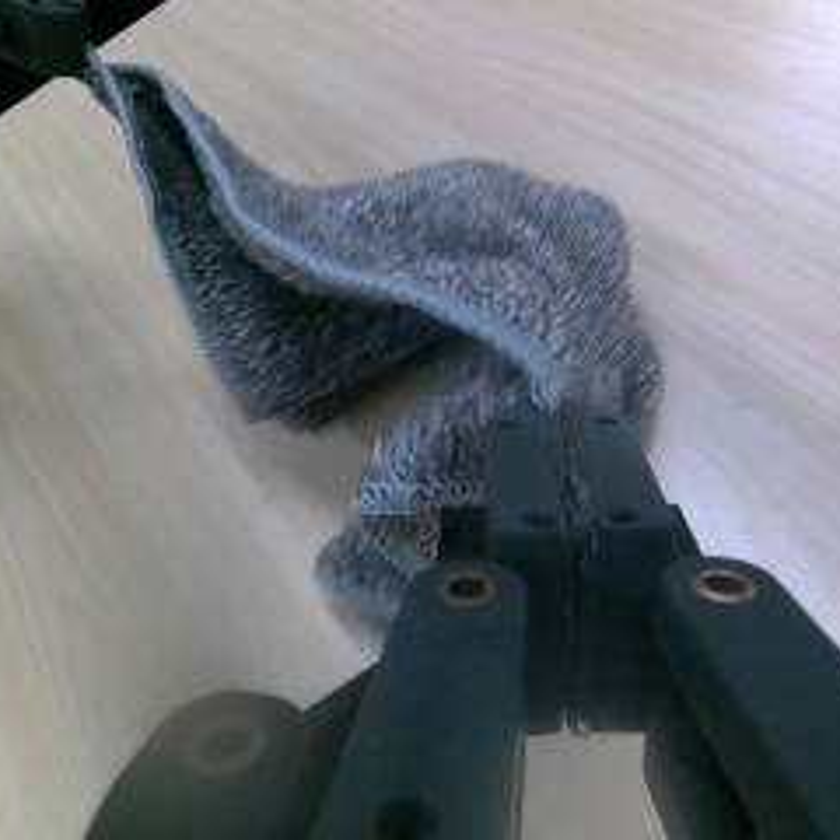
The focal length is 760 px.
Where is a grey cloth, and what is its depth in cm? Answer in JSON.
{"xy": [341, 278], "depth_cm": 18.6}
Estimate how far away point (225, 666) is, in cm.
23.9
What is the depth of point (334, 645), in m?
0.233
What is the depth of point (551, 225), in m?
0.233
